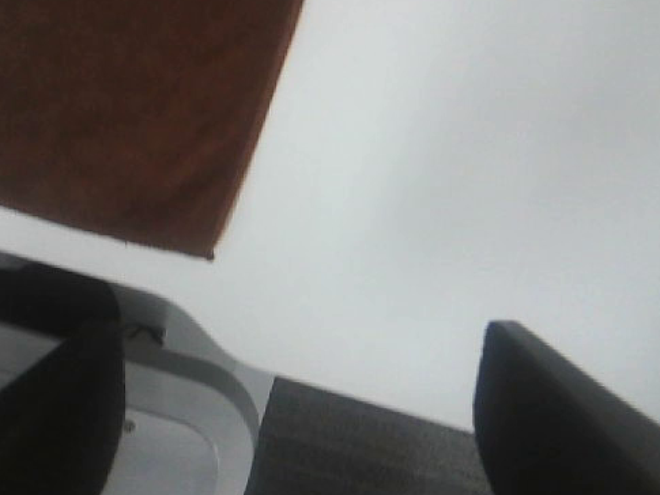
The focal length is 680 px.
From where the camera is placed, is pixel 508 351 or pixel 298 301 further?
pixel 298 301

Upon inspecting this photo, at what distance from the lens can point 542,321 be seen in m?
0.290

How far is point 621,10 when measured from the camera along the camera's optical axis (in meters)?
0.261

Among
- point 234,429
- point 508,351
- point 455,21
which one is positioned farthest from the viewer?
point 234,429

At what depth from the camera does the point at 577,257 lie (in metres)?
0.283

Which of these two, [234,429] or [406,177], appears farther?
[234,429]

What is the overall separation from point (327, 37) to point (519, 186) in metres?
0.098

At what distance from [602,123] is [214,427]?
0.851ft

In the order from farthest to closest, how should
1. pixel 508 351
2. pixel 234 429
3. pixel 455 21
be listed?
1. pixel 234 429
2. pixel 455 21
3. pixel 508 351

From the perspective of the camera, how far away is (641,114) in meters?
0.269

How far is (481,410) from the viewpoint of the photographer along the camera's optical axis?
12.1 cm

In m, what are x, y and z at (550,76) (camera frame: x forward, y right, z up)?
(0.268, 0.086, 0.067)

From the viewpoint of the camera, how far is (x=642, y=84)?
0.876ft

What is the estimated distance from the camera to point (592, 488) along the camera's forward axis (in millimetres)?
84

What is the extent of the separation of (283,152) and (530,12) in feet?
0.363

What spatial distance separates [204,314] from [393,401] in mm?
90

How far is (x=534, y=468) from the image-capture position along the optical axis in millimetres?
101

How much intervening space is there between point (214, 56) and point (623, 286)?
0.634 ft

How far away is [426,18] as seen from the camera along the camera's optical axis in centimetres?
26.4

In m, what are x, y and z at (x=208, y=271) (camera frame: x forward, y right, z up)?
(0.292, -0.052, -0.010)

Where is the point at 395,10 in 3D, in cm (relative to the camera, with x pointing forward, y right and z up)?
(26.4, 2.6, 9.4)

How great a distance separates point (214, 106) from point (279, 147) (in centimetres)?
3.6
